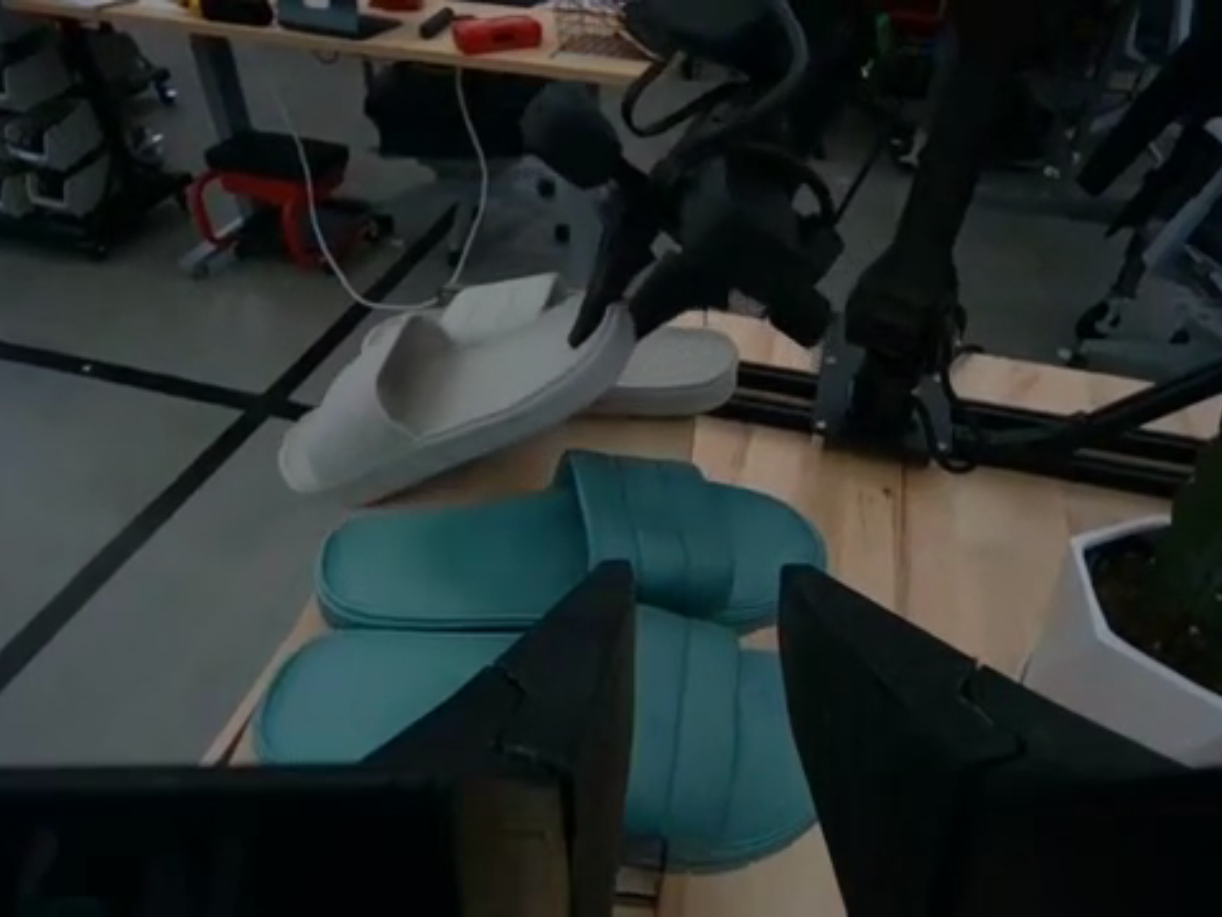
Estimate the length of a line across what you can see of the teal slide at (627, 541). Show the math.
Physical size ≈ 26.5 cm
Opposite edges: (327, 541), (821, 541)
Size in pixels = 821 − 327 = 494 px
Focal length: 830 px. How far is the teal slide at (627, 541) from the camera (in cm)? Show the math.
Depth = focal length × physical size / size in pixels = 830 × 26.5 / 494 = 44.5 cm
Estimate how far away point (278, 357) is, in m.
2.283
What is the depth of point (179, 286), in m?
2.546
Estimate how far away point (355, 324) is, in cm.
241.4
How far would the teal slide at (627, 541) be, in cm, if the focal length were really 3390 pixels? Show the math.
Depth = focal length × physical size / size in pixels = 3390 × 26.5 / 494 = 181.9 cm
